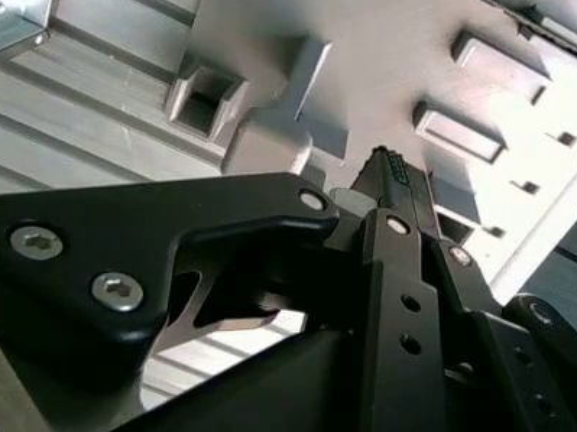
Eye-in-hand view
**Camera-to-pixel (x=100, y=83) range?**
37.6 cm or so.

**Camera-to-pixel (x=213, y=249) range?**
The depth is 9.8 cm.

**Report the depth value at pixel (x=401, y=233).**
It's 12.0 cm away.

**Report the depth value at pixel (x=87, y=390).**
About 7.7 cm from the camera.

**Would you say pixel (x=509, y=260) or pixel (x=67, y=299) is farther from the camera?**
I think pixel (x=509, y=260).

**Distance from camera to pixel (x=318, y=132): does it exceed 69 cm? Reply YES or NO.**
NO.

